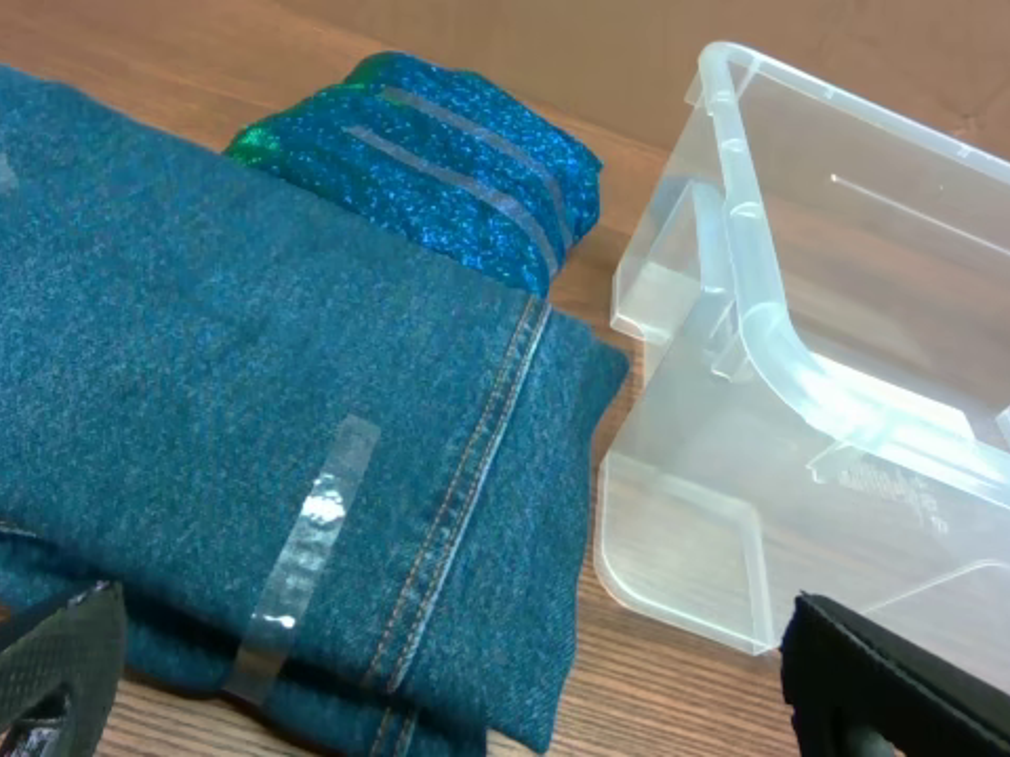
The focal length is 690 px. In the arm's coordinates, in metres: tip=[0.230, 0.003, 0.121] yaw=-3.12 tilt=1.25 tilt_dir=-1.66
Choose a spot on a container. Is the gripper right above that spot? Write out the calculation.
Container: at (865, 287)
Going straight down, the gripper lands: below the image
Error right in the image ≈ 0.289 m
Error up in the image ≈ 0.289 m
Image right, in the arm's axes = (cos(yaw), sin(yaw)) = (cos(-3.12), sin(-3.12)) = (-1.000, -0.022)
Image up, in the arm's axes = (-sin(yaw), cos(yaw)) = (0.022, -1.000)
Move = error right * image right + error up * image up = 0.289 * (-1.000, -0.022) + 0.289 * (0.022, -1.000) = (-0.283, -0.295) m
Goal = tip + move = (0.230, 0.003) + (-0.283, -0.295) = (-0.053, -0.292) m
Distance to move = sqrt((-0.283)^2 + (-0.295)^2) = 0.409 m
Lined up (within 0.02 m)? 0.409 >= 0.02, so no
